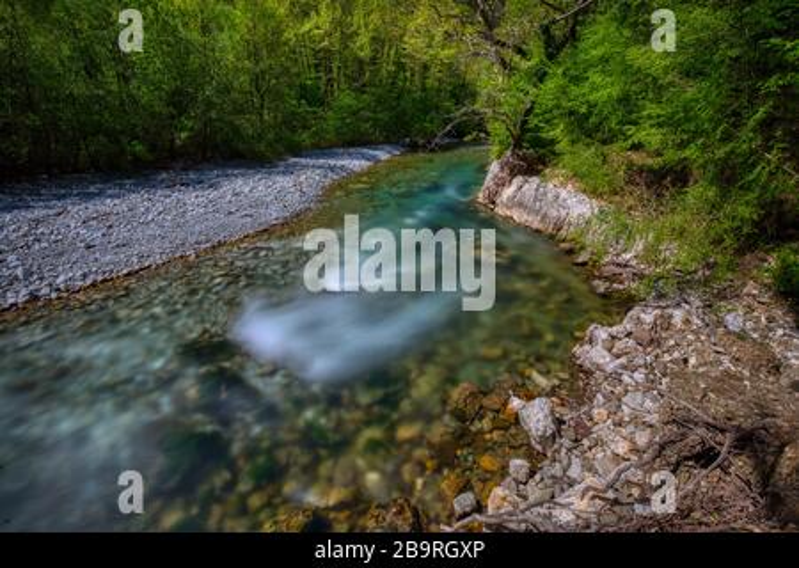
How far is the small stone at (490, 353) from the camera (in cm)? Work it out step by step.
Edges: (479, 353), (504, 353)
True size ≈ 34.5 cm
Apparent size = 504 - 479 = 25 px
Focal length ≈ 430 px
Depth = focal length × true size / apparent size = 430 × 34.5 / 25 = 593.4 cm
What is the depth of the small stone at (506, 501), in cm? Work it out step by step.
Edges: (487, 500), (522, 500)
True size ≈ 29.1 cm
Apparent size = 522 - 487 = 35 px
Depth = focal length × true size / apparent size = 430 × 29.1 / 35 = 357.5 cm
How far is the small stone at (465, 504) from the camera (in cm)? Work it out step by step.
Edges: (453, 509), (477, 499)
True size ≈ 22.2 cm
Apparent size = √((477 - 453)² + (509 - 499)²) = 26 px
Depth = focal length × true size / apparent size = 430 × 22.2 / 26 = 367.2 cm
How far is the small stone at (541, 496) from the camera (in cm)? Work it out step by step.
Edges: (526, 502), (553, 496)
True size ≈ 23.5 cm
Apparent size = √((553 - 526)² + (502 - 496)²) = 28 px
Depth = focal length × true size / apparent size = 430 × 23.5 / 28 = 360.9 cm
